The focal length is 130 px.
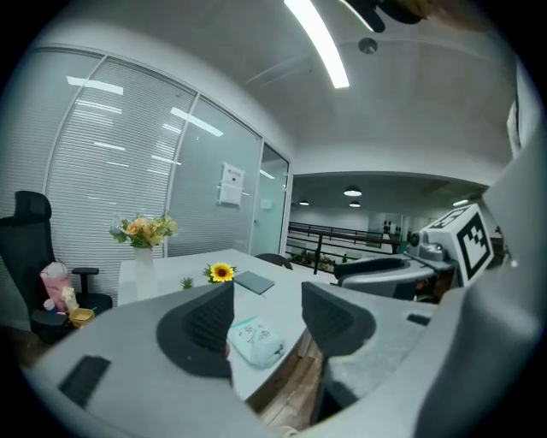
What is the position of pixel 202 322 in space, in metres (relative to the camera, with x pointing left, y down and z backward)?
(0.036, 0.054, -0.051)

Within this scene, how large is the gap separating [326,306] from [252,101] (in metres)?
2.433

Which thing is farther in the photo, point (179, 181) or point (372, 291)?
point (179, 181)

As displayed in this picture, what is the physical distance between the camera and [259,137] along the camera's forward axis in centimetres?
180.1

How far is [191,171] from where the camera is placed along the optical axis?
1.102 m

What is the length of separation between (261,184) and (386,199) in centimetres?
413.5

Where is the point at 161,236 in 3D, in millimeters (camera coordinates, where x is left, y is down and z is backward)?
(408, 64, -385)

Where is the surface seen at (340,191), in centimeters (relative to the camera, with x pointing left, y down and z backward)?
(-247.4, -101.4, -430.3)

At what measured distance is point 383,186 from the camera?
3421mm

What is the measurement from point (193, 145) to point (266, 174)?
1.266 meters

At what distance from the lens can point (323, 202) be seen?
463.1 cm

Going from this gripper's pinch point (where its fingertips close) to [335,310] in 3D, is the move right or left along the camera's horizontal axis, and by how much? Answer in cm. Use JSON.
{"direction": "right", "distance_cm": 2.6}

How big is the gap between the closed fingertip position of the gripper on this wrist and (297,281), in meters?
0.752

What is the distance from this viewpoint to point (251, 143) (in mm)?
1699

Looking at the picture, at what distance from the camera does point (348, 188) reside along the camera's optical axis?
3404 mm

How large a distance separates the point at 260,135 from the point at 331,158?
4.640ft

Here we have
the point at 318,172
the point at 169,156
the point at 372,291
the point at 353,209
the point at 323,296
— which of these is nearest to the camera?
the point at 323,296

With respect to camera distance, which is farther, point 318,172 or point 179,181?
point 318,172

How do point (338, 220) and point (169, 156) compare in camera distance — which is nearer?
point (169, 156)

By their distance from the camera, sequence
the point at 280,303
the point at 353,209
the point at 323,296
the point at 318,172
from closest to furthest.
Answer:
the point at 323,296
the point at 280,303
the point at 318,172
the point at 353,209

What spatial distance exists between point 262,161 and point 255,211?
0.859 m

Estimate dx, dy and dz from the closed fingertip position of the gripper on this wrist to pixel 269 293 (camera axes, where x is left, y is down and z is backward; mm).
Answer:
(22, 327, -490)

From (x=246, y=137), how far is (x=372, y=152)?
84.68 inches

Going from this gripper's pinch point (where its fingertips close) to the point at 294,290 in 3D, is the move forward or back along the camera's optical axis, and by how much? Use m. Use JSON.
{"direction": "forward", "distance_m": 0.540}

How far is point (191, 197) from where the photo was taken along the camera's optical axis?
3.743 ft

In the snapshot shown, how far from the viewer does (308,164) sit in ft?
8.208

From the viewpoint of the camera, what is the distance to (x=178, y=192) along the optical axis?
1.031 meters
